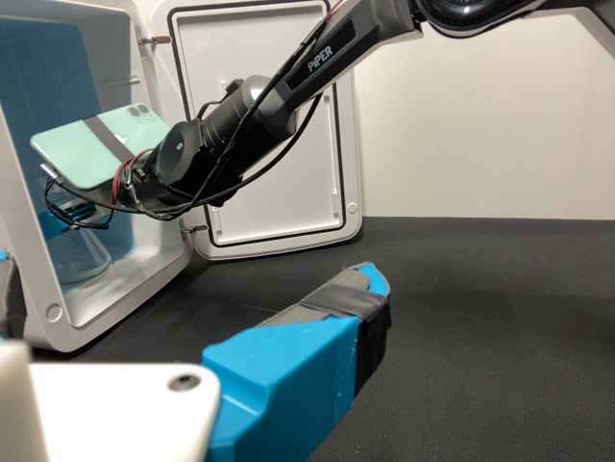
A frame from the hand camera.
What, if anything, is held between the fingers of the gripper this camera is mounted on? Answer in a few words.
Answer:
nothing visible
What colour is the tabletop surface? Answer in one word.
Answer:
black
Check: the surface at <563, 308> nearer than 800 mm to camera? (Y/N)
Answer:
Y
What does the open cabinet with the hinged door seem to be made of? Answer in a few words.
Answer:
hard plastic
